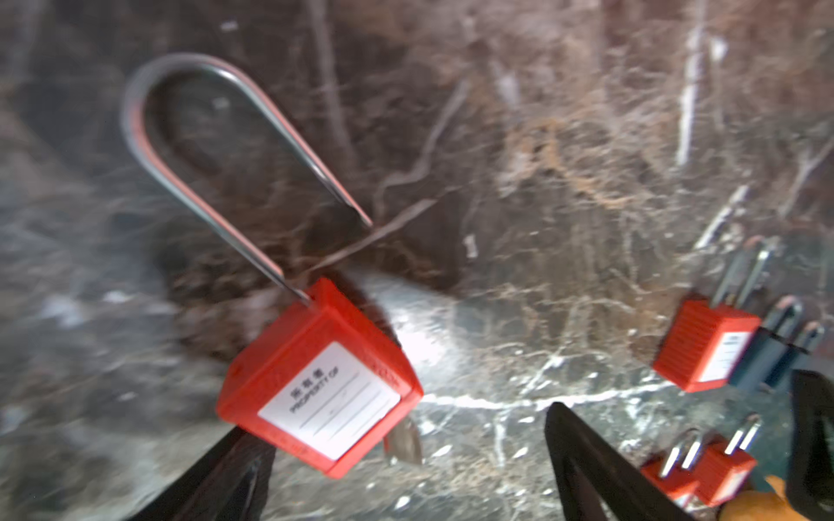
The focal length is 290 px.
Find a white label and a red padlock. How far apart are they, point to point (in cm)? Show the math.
White label: at (337, 398), depth ~ 8.1 cm
Red padlock: at (722, 469), depth ~ 25.2 cm
Offset in the image plane ~ 32.2 cm
Depth offset = 25.2 - 8.1 = 17.1 cm
Total distance = sqrt(offset in the image plane**2 + depth offset**2) = sqrt(32.2**2 + 17.1**2) = 36.5 cm
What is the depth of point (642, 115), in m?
0.115
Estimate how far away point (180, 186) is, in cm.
7.2
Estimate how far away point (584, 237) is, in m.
0.125
